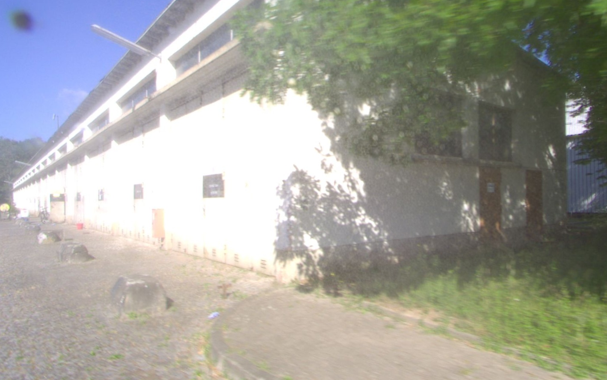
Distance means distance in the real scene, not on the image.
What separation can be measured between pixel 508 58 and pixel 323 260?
15.6ft

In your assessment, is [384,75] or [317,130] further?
[317,130]

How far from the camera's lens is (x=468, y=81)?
284 centimetres

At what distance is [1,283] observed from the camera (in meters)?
7.71

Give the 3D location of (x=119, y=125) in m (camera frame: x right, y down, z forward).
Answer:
(-6.42, -2.18, 15.38)

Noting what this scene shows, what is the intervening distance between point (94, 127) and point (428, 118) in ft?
68.0

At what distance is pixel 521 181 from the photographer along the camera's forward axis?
10367 millimetres

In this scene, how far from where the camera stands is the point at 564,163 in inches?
467

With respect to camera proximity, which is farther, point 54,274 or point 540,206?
point 540,206

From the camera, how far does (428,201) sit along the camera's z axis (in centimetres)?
824

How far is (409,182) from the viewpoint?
7.85 metres

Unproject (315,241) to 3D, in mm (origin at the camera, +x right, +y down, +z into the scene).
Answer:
(204, 785, 6632)

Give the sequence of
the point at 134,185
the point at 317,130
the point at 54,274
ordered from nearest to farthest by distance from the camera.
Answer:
the point at 317,130, the point at 54,274, the point at 134,185

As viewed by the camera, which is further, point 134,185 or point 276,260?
point 134,185

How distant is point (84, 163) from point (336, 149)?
20151mm

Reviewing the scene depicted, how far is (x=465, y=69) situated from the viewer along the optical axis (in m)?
2.82

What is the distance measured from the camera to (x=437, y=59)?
2.40 metres

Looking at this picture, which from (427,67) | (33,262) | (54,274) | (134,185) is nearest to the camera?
(427,67)

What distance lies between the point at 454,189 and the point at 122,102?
12684mm

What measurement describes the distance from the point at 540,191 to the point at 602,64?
9.28 m

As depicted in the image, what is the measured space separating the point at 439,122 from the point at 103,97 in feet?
56.3

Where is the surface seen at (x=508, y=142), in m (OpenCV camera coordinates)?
(5.39, -1.19, 10.56)

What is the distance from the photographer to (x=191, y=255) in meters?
10.2
